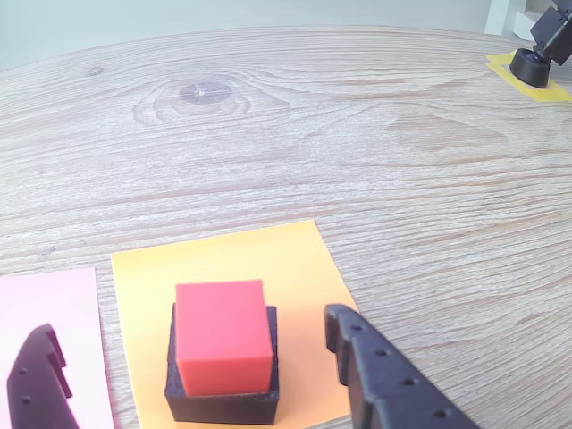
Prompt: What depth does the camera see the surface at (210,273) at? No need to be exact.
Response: Somewhere near 24 cm.

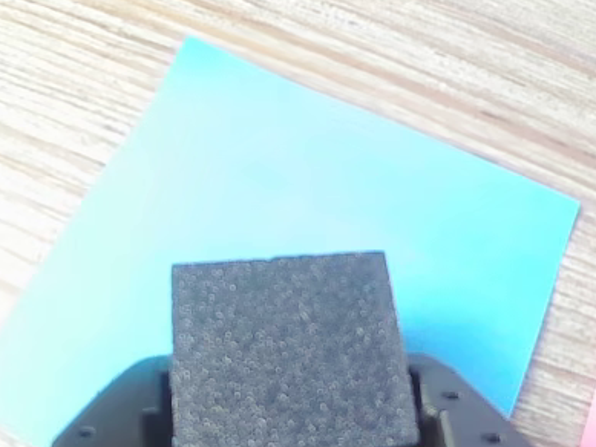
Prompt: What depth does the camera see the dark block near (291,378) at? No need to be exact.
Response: Somewhere near 11 cm.

